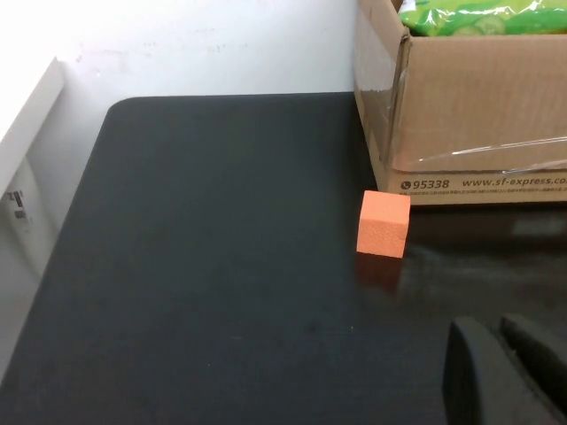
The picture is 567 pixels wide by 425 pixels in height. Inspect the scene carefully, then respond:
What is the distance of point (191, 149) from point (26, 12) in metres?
0.230

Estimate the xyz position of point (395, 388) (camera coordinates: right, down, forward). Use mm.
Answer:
(73, 107, 339)

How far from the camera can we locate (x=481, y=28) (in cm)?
48.1

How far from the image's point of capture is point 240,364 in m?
0.353

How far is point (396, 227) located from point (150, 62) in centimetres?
36.0

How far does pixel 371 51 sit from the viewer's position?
0.494 meters

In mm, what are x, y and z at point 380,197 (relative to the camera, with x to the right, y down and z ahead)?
(81, -17, 431)

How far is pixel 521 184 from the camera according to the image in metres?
0.457

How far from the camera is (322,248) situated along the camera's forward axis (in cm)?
43.6

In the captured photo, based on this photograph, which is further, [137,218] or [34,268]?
[34,268]

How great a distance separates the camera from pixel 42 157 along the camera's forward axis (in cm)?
68.5

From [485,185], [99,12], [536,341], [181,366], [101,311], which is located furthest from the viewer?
[99,12]

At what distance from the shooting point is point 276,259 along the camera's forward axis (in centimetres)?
42.7

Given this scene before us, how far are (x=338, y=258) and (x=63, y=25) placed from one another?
0.398 meters

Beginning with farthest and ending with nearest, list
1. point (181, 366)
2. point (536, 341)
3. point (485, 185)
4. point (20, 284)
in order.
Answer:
point (20, 284)
point (485, 185)
point (181, 366)
point (536, 341)

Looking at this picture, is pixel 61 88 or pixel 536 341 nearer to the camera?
pixel 536 341

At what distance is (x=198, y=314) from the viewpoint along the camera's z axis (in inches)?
15.13

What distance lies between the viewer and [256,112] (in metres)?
0.604

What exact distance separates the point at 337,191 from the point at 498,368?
409mm

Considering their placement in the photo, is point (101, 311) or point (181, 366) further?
point (101, 311)

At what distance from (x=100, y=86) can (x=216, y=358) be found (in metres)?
0.401

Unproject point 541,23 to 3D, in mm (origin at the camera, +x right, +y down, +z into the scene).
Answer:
(229, -172, 472)

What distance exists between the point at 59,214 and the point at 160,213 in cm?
33.0
